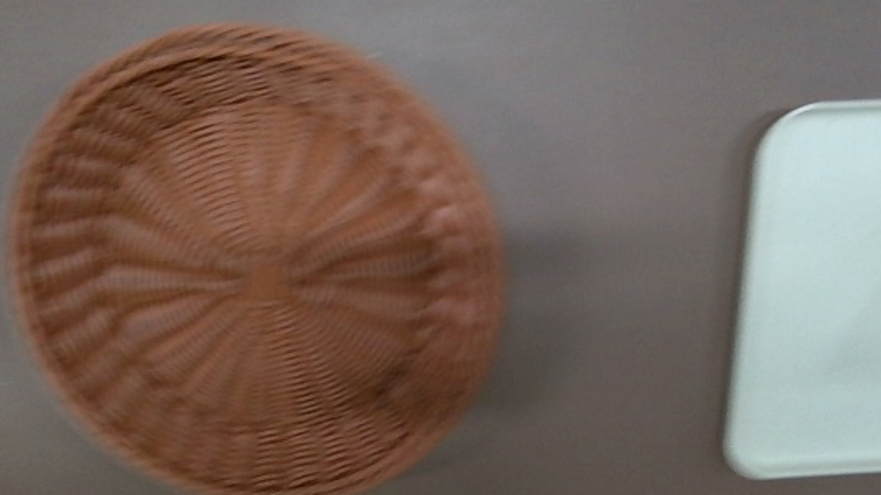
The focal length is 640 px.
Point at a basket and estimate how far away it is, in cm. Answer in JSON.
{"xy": [254, 263], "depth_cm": 41.7}
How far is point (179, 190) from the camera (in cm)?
40.3
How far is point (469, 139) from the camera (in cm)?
40.8
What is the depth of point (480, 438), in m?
0.47
